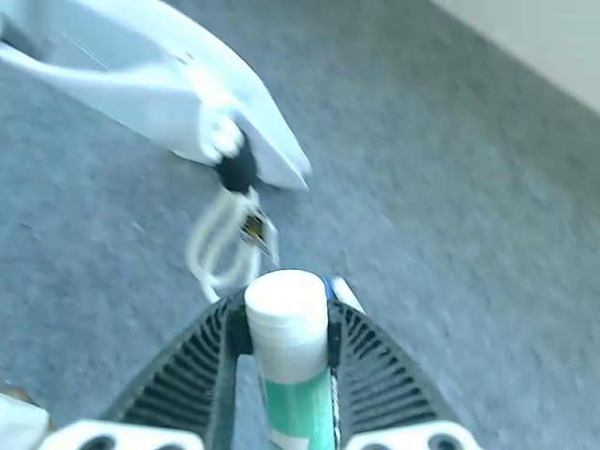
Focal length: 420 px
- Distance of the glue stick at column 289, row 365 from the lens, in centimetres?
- 11.2 centimetres.
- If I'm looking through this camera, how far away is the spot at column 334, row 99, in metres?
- 0.394 metres.
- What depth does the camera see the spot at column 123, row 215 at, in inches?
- 13.0 inches.
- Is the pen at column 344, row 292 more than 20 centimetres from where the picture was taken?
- Yes.
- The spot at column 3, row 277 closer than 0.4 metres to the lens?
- Yes.
